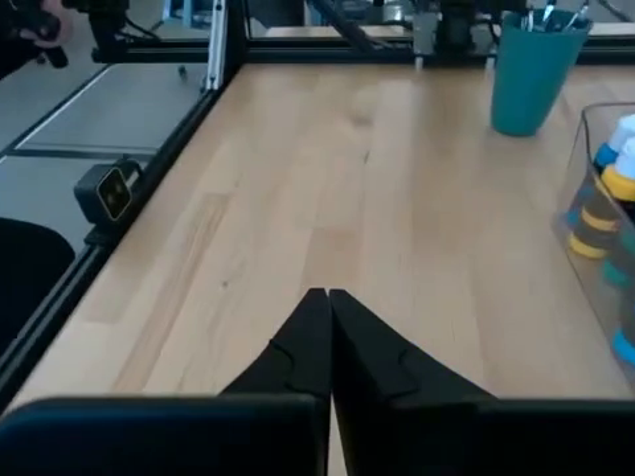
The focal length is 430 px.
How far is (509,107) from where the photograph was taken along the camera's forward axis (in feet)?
1.68

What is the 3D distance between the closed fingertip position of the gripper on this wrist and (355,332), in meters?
0.03

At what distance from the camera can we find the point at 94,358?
0.32 metres

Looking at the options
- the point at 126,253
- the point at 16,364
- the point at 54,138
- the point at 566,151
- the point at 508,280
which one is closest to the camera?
the point at 16,364

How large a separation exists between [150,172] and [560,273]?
0.44 meters

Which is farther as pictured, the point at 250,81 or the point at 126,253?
the point at 250,81

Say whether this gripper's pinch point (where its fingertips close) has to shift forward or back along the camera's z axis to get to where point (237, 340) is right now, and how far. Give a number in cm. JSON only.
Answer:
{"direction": "forward", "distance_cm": 21.9}

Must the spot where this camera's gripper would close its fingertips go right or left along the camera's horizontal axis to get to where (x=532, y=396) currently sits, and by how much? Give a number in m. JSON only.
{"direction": "right", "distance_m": 0.139}

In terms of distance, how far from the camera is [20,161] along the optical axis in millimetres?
2109

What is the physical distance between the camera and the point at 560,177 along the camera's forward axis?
47.0 centimetres

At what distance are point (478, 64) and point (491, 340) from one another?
521 mm

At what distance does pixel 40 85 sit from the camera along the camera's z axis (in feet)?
9.28

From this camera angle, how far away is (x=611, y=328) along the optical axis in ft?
1.07

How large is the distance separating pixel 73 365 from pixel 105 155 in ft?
6.80

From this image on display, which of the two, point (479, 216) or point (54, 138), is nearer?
point (479, 216)

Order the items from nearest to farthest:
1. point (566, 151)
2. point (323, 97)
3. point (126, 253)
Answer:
1. point (126, 253)
2. point (566, 151)
3. point (323, 97)

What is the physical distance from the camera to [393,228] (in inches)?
16.48

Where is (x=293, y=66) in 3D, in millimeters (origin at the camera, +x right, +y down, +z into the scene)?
(-42, -289, 721)

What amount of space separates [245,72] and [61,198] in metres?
1.53

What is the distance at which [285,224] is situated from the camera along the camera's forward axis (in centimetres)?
42.8

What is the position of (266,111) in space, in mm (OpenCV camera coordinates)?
(-73, -179, 605)

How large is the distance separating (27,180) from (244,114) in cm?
189.6

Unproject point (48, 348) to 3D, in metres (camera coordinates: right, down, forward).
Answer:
(-0.217, 0.089, 0.332)

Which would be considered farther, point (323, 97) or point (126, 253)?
point (323, 97)

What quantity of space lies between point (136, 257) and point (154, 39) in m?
0.57

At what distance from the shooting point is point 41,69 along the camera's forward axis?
3.05 m

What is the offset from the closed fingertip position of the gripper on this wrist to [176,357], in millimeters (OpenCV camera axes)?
(-110, 72, 209)
